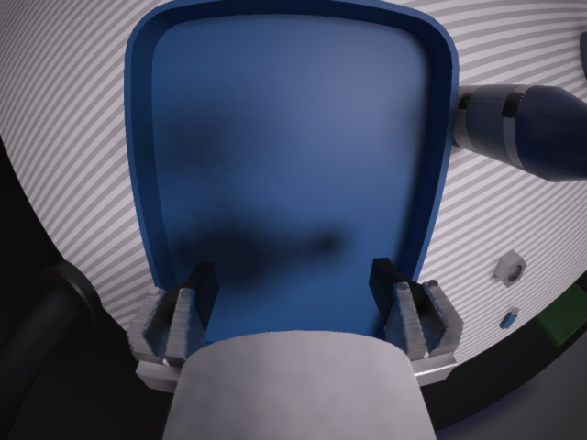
### Any idea how far the bottle at (525, 128) is from the nut at (507, 266)? Report lengths in inches. Format: JSON
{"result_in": 6.9}

### Depth of the spot at (314, 30) from the viewer? Report lengths in inches. Format: JSON
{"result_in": 4.8}

### Roughly how far is the plug at (509, 318) from the tray at (288, 152) in the actual scene? Report lengths in inches. Format: JSON
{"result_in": 13.1}

